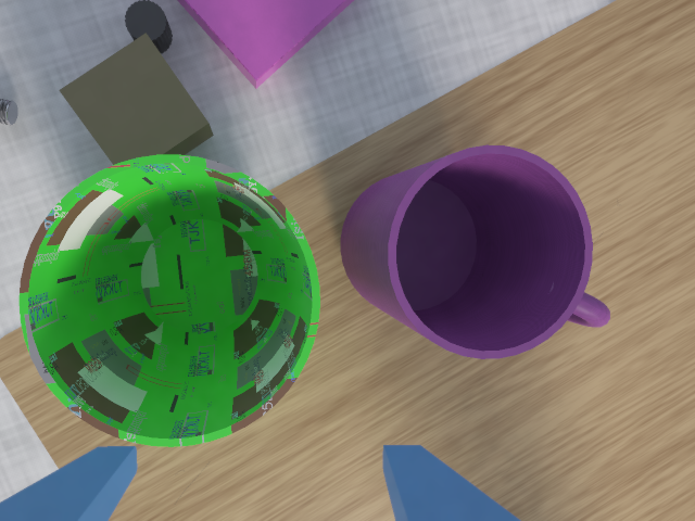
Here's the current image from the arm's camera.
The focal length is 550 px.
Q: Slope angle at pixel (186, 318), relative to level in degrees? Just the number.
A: 0
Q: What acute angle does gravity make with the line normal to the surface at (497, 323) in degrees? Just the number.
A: 90
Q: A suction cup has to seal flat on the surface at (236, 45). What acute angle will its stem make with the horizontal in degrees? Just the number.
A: 89
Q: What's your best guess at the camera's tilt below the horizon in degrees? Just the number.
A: 79
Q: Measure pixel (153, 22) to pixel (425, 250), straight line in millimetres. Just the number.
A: 174
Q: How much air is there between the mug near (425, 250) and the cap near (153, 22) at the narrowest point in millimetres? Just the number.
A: 122
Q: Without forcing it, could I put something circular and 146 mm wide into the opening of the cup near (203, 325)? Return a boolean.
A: False
